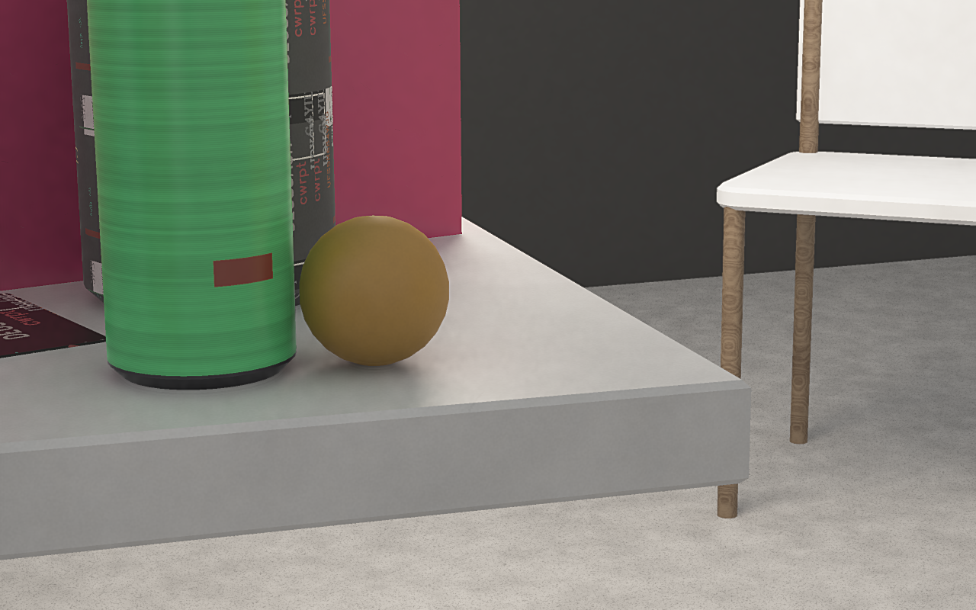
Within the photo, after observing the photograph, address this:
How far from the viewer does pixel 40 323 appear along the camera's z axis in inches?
21.20

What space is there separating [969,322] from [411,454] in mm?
3218

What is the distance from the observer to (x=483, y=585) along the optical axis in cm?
210.9

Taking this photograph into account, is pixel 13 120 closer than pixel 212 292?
No

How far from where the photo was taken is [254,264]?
45.8 cm

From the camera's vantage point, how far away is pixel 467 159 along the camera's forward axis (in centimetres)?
370.4

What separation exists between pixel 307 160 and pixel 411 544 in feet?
5.70

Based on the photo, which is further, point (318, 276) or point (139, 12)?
point (318, 276)

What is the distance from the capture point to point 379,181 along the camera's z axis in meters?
0.67

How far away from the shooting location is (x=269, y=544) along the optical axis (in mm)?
2253

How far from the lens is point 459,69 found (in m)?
0.68

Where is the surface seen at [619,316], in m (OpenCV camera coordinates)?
(0.042, 0.004, 0.548)

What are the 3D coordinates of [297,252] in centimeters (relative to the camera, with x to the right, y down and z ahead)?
(-6.2, -1.7, 55.4)

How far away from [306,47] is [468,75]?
3148 millimetres

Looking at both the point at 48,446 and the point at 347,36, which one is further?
the point at 347,36

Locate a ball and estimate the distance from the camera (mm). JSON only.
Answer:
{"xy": [374, 290], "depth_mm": 463}

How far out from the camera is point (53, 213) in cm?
59.9

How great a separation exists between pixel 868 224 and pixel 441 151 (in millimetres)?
3531
